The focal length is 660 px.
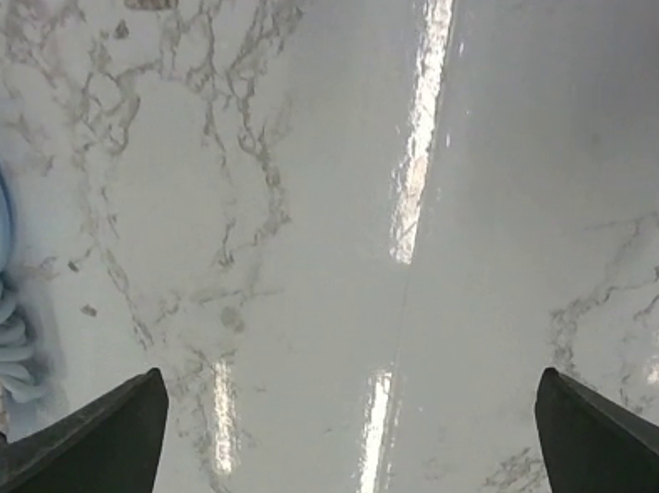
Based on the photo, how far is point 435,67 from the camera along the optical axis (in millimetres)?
210

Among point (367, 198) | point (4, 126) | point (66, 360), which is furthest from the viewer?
point (66, 360)

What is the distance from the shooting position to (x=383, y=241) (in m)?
0.244

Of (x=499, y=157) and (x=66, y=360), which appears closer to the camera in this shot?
(x=499, y=157)

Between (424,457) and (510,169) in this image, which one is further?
(424,457)

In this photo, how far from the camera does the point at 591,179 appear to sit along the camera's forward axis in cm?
20.1

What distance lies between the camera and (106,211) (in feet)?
1.004

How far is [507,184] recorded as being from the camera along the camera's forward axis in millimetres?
214

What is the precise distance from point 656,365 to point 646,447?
0.136 meters

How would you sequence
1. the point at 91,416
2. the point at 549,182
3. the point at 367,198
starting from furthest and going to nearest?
1. the point at 367,198
2. the point at 549,182
3. the point at 91,416

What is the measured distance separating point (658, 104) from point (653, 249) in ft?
0.147

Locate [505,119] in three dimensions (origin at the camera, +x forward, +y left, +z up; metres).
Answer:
(0.206, -0.055, 0.040)

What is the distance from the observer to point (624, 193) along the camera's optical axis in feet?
0.650

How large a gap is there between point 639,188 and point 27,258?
29.6cm

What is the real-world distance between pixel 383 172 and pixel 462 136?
0.032m

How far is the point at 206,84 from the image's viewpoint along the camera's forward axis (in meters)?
0.253

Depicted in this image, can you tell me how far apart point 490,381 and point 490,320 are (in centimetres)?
2.8

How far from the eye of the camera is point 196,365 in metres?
0.323

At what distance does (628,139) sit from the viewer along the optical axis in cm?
19.2

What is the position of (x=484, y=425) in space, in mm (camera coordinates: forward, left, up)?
(258, -63, -72)

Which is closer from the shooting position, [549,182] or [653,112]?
[653,112]

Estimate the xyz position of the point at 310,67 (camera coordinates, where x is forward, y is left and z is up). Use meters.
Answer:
(0.230, 0.006, 0.061)

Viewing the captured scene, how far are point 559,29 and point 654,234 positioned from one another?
6.8 cm
